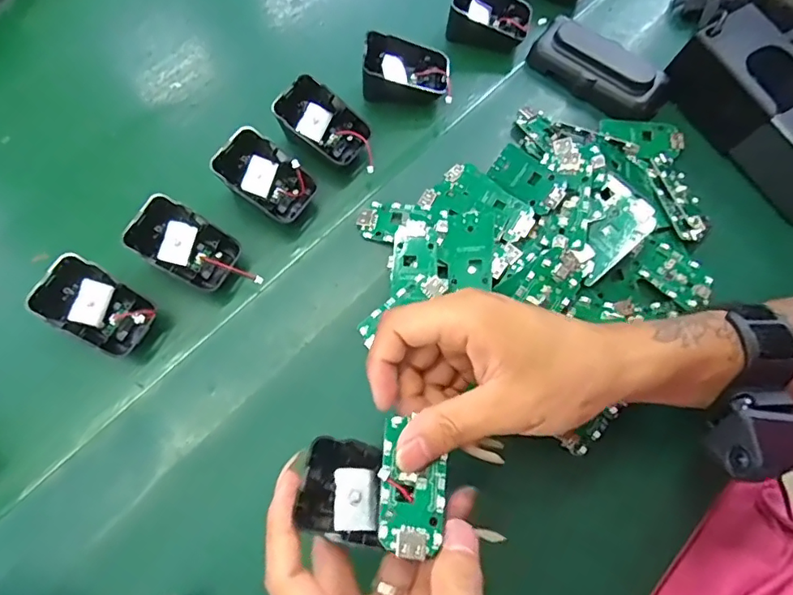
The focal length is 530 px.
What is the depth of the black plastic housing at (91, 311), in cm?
34.6
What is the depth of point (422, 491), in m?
0.245
